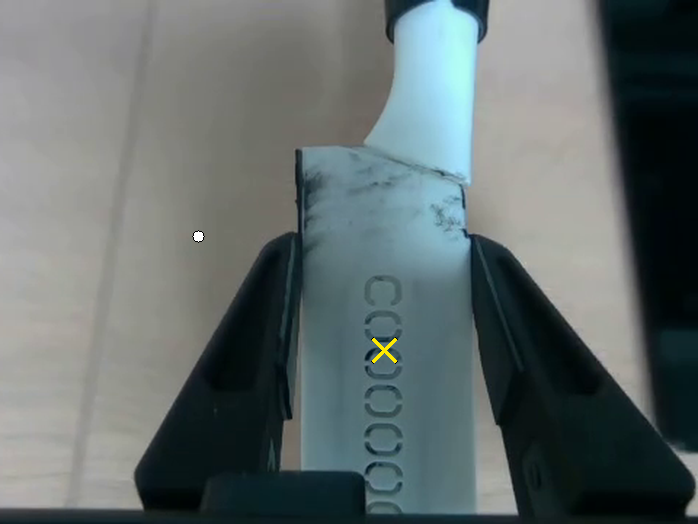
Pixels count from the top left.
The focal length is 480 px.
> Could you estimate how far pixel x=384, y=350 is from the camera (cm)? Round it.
12cm
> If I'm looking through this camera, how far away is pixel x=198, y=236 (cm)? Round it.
20cm
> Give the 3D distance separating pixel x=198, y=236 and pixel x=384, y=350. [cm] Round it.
11cm
